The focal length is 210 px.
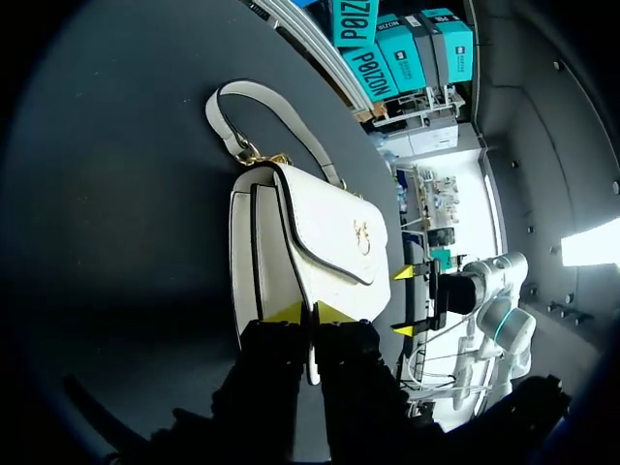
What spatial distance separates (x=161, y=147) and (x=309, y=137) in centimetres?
17.3

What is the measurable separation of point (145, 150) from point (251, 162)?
8.3 cm

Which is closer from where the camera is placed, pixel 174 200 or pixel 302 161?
pixel 174 200

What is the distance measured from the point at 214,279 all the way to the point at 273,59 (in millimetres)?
280

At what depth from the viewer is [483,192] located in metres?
3.70

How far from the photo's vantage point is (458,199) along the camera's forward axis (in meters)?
4.10

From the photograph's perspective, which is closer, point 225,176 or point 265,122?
point 225,176

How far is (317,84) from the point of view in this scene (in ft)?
1.00

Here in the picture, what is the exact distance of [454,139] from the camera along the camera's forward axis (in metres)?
3.20

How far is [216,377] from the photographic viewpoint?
0.339 feet

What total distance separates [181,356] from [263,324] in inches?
2.65

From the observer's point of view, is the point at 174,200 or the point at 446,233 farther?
the point at 446,233

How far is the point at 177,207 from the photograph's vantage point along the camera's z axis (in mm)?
106

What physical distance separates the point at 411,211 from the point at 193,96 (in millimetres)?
5048

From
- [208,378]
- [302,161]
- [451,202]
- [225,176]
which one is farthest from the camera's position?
[451,202]

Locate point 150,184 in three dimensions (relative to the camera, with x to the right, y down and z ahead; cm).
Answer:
(-9.3, -2.7, 9.1)

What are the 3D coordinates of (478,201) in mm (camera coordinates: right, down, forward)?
(4199, -722, 3797)

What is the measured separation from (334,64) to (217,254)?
2.666 ft

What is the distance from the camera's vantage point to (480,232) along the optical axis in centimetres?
367.1

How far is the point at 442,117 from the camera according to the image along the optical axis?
300.1 cm

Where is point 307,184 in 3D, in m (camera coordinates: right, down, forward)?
(-0.001, -0.028, 0.123)

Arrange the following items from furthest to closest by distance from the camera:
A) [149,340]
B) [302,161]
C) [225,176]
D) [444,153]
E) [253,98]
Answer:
[444,153] → [302,161] → [253,98] → [225,176] → [149,340]

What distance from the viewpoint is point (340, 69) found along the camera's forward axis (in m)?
0.61
